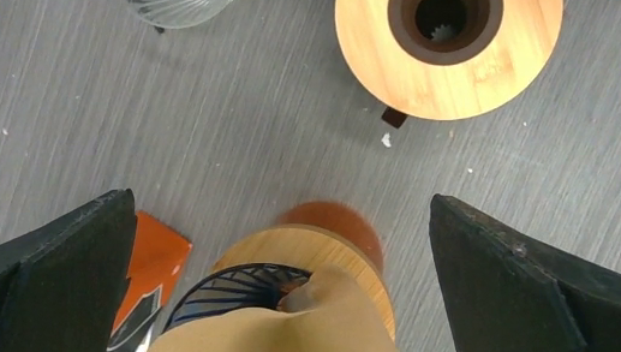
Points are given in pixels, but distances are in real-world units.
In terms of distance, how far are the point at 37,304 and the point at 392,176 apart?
0.317 m

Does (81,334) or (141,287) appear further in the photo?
(141,287)

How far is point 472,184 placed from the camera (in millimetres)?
381

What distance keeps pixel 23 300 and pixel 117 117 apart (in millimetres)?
354

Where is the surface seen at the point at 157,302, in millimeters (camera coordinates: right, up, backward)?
(-118, -97, -403)

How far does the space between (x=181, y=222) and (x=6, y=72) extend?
20.0 centimetres

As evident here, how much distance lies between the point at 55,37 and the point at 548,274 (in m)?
0.433

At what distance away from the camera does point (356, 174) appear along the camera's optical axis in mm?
393

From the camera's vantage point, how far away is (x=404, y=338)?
402 millimetres

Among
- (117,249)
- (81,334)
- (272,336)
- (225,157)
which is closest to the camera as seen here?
(81,334)

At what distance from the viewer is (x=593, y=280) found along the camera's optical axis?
86mm

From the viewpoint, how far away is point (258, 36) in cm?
39.1

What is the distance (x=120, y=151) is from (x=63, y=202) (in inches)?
2.74

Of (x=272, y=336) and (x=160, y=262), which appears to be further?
(x=160, y=262)

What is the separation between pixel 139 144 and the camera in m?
0.415

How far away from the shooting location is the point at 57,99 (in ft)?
1.382

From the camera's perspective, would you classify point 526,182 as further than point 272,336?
Yes

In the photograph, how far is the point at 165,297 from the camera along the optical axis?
0.415 metres

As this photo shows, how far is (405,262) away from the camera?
395mm

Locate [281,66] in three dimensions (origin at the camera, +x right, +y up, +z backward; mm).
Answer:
(-22, 84, -391)

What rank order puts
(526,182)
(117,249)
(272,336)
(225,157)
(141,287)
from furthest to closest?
(225,157)
(526,182)
(141,287)
(272,336)
(117,249)

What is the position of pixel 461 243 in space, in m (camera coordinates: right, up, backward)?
(0.035, -0.015, -0.123)
